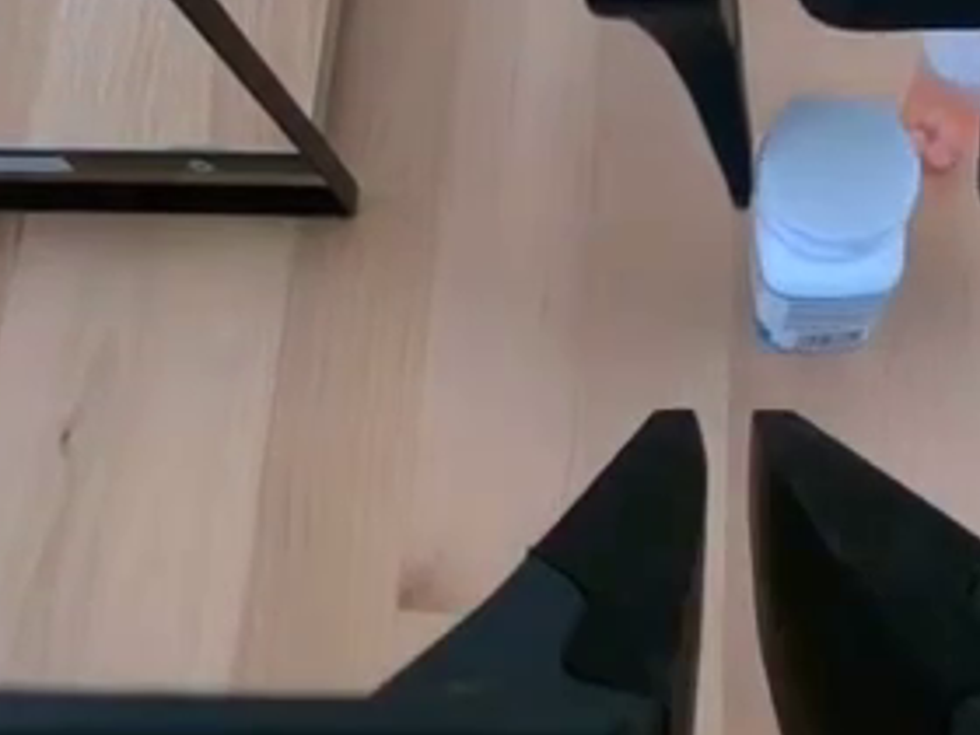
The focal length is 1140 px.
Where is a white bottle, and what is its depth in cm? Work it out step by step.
Location: (838, 173)
Edge pixels: (754, 225), (904, 225)
Apparent size = 904 - 754 = 150 px
True size ~ 3.6 cm
Depth = focal length * true size / apparent size = 1140 * 3.6 / 150 = 27.4 cm
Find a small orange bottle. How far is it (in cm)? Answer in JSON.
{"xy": [946, 92], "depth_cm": 32.5}
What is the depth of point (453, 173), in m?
0.373
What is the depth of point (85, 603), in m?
0.336
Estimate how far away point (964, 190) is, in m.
0.360
